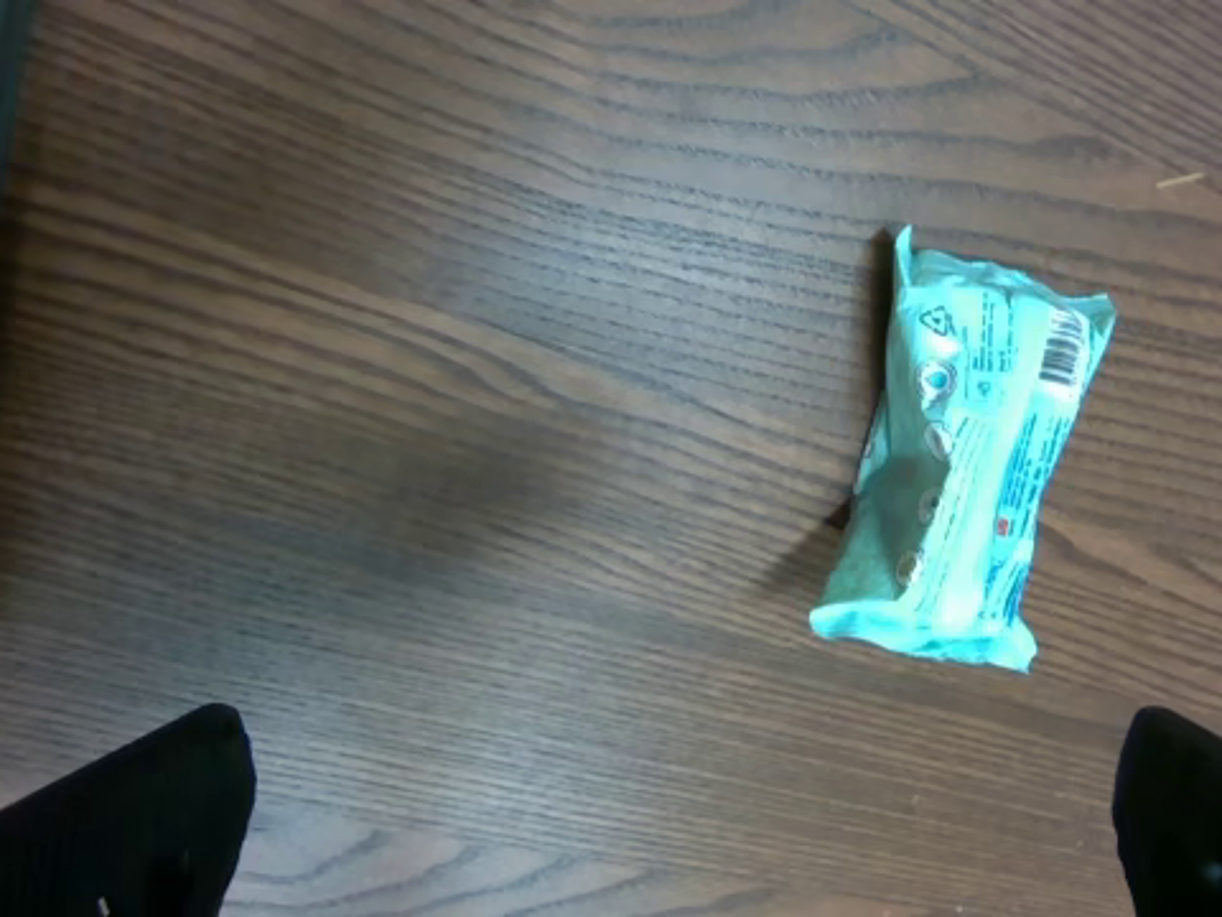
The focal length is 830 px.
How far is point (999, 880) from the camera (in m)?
0.326
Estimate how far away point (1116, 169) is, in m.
0.269
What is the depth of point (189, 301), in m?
0.216
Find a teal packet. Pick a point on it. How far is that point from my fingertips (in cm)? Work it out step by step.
Where the fingertips would meet: at (662, 754), depth ≈ 9.5 cm
Teal packet: at (999, 345), depth ≈ 24.0 cm
Ahead = object depth - fingertip depth = 24.0 - 9.5 = 14.5 cm
Right of the fingertips ≈ 9.7 cm
Down from the fingertips ≈ -6.8 cm
Total distance = √(ahead² + right² + down²) = √(14.5² + 9.7² + (-6.8)²) = 18.7 cm
